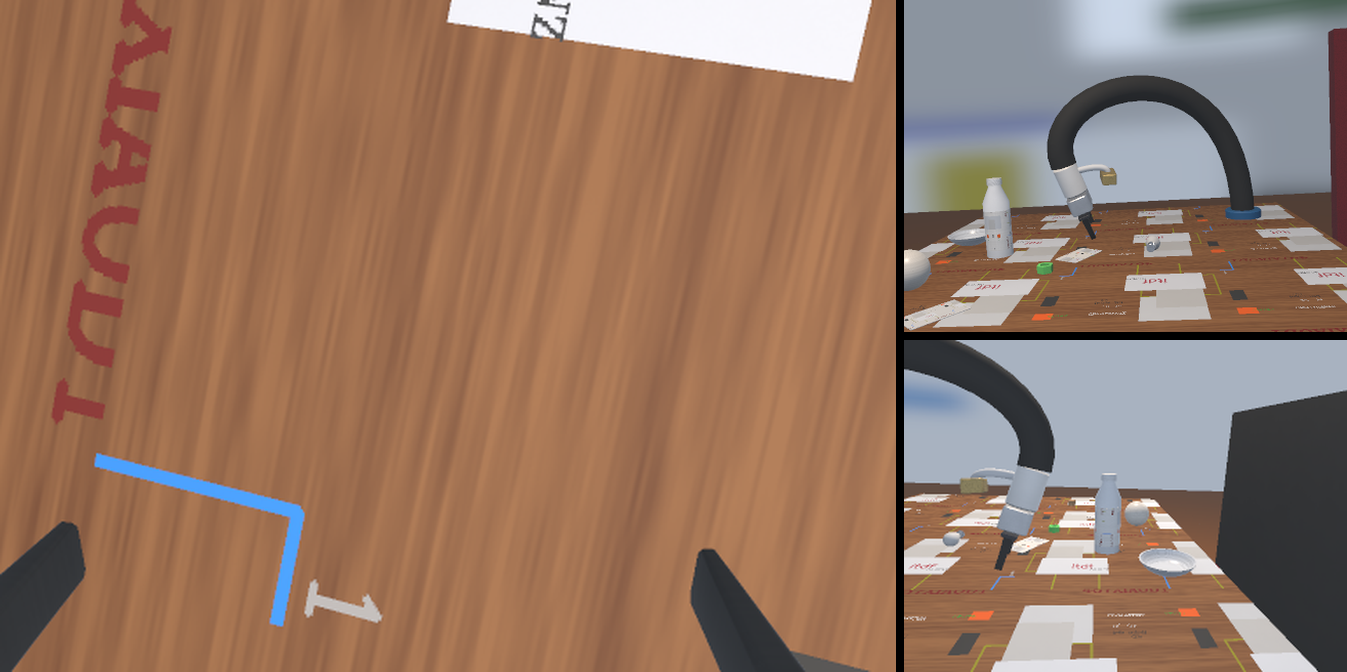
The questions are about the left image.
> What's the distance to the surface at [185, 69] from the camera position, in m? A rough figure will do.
Roughly 0.14 m.
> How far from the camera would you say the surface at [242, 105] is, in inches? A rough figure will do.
5 in from the camera.
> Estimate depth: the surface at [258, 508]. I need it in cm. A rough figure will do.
Maybe 14 cm.
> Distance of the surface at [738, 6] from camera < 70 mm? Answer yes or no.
No.
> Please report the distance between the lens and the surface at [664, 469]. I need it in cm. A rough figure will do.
Around 12 cm.
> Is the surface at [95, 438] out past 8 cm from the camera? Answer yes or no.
Yes.
